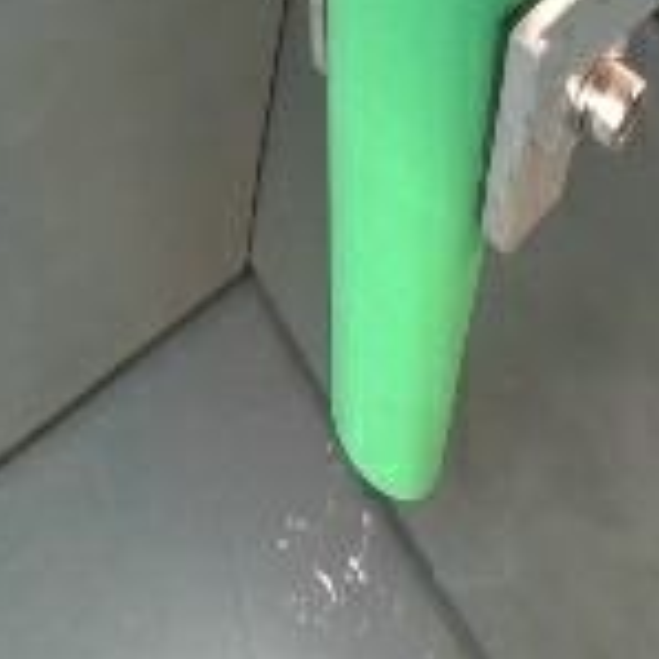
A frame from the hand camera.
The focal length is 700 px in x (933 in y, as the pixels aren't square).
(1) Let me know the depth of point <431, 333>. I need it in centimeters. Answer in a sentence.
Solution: The range from the camera to point <431, 333> is 16.4 centimeters.
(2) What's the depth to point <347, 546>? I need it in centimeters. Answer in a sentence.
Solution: Point <347, 546> is at a depth of 34.1 centimeters.
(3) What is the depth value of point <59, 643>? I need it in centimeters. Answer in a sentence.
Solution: From the lens, point <59, 643> is about 33.0 centimeters away.
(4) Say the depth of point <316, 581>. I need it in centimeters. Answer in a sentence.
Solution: Along the camera's viewing axis, point <316, 581> is 33.6 centimeters out.
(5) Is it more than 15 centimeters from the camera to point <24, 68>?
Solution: Yes
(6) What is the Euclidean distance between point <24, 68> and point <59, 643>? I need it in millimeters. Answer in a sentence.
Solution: The vector from point <24, 68> to point <59, 643> has a length of 199 millimeters.
